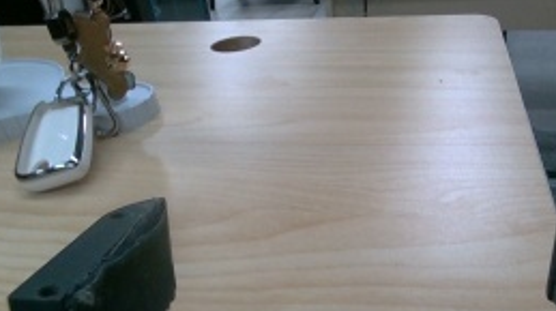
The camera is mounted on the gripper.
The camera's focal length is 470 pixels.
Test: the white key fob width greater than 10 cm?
No

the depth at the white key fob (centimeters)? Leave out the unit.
26.4

